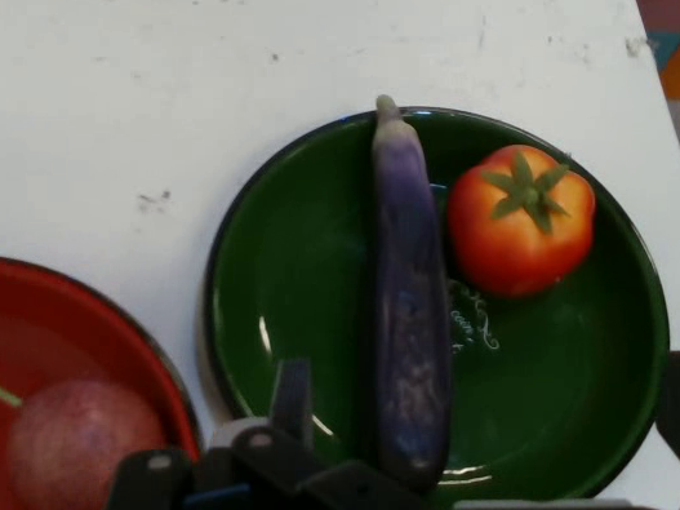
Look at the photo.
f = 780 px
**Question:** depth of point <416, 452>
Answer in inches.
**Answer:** 13.2 in.

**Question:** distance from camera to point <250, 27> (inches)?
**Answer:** Estimated at 19.4 in.

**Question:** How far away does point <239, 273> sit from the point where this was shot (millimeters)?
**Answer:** Maybe 388 mm.

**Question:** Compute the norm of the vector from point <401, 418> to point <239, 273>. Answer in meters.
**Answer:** Close to 0.110 m.

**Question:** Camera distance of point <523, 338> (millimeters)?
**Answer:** Depth: 405 mm.

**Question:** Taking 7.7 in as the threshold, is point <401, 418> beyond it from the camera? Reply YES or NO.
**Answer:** YES

